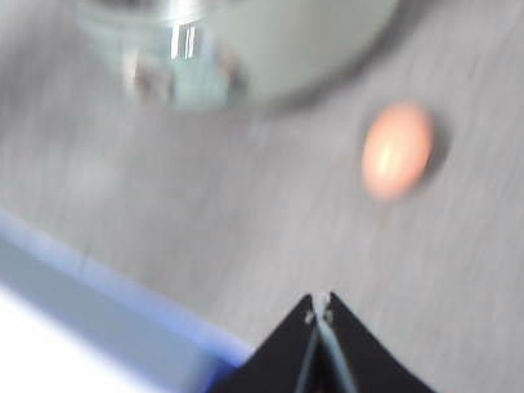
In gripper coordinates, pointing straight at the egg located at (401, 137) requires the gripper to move down.
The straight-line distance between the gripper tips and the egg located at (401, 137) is 25.3 cm.
